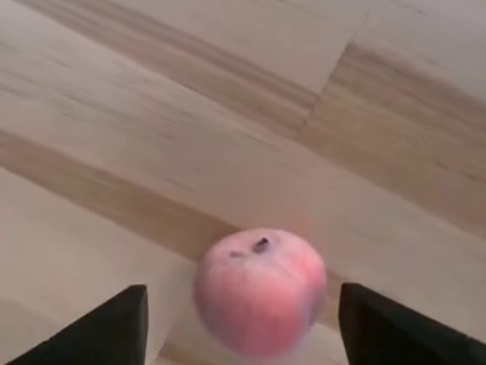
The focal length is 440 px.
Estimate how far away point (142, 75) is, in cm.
11.3
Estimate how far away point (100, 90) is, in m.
0.116
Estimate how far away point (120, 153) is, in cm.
12.2
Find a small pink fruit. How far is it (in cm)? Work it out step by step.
Pixel: (261, 273)
Endpoints: (235, 352), (280, 231)
Size in pixels = √((280 − 235)² + (352 − 231)²) = 129 px
Real size ≈ 3.3 cm
Depth = focal length × real size ÷ size in pixels = 440 × 3.3 ÷ 129 = 11.3 cm
